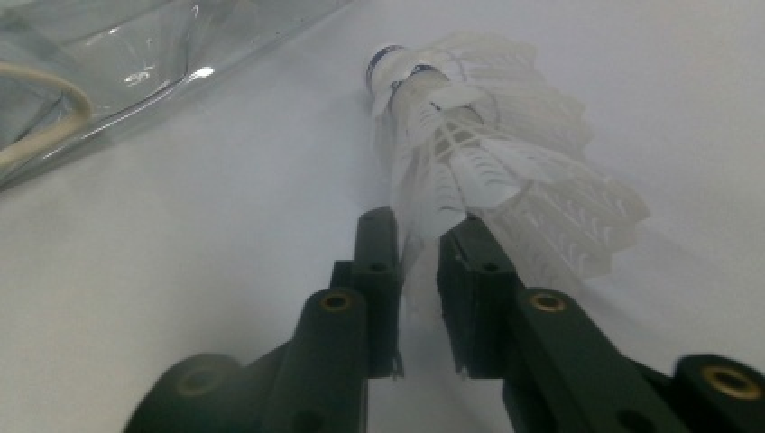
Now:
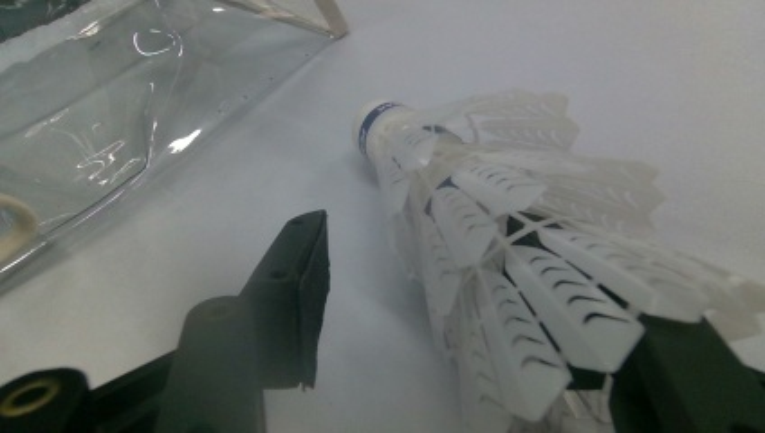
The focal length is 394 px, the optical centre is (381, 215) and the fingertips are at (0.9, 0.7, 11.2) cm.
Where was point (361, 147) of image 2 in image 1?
[368, 81]
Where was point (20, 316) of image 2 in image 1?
[71, 185]
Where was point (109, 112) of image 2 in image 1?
[159, 32]
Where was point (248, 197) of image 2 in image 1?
[265, 116]
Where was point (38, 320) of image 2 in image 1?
[86, 189]
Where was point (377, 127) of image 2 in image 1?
[382, 64]
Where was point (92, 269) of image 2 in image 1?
[132, 156]
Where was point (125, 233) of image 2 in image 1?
[160, 132]
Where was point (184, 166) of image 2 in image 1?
[216, 85]
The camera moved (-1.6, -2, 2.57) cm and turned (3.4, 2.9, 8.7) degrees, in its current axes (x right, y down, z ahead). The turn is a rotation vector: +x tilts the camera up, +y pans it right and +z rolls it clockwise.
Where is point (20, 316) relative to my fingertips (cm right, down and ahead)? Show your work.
Same point in image 1: (71, 185)
Lens distortion: small
With the camera's turn undone = (71, 185) rotated by (-3.4, -2.9, -8.7) degrees = (38, 258)
Disparity in y = 258 − 316 = -58 px
Pixels from centre = 258 − 215 = 43 px
Depth = (focal length × move down − pixels from centre × move ahead) ÷ disparity = (394 × (-2) − 43 × 2.57) ÷ (-58) = (-788 − 110.51) ÷ (-58) = -898.51 ÷ (-58) = 15.5 cm
Right of the camera ≈ -14.4 cm
Down from the camera ≈ 4.0 cm
Offset = (right, down, depth) − fingertips = (-14.4, 4.0, 15.5) − (0.9, 0.7, 11.2) = (-15.3, 3.3, 4.3) cm
If I closed now, would that point be between the fingertips? no
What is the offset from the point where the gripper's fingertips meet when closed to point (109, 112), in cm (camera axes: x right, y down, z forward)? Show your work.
Same point in image 1: (159, 32)
Lens distortion: small
With the camera's turn undone = (159, 32) rotated by (-3.4, -2.9, -8.7) degrees = (114, 91)
Disparity in y = 91 − 112 = -21 px
Pixels from centre = 91 − 215 = -124 px
Depth = (focal length × move down − pixels from centre × move ahead) ÷ disparity = (394 × (-2) − (-124) × 2.57) ÷ (-21) = (-788 − (-318.68)) ÷ (-21) = -469.32 ÷ (-21) = 22.3 cm
Right of the camera ≈ -15.6 cm
Down from the camera ≈ -5.9 cm
Offset = (right, down, depth) − fingertips = (-15.6, -5.9, 22.3) − (0.9, 0.7, 11.2) = (-16.5, -6.6, 11.1) cm
If I closed now, would that point be between the fingertips? no
